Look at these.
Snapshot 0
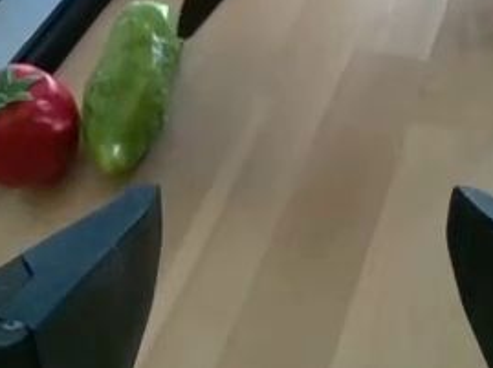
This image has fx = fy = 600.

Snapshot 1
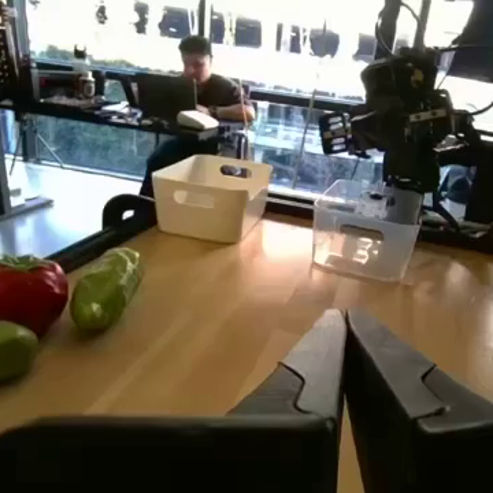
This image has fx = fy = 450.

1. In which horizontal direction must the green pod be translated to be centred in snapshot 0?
right
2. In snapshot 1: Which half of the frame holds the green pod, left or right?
left
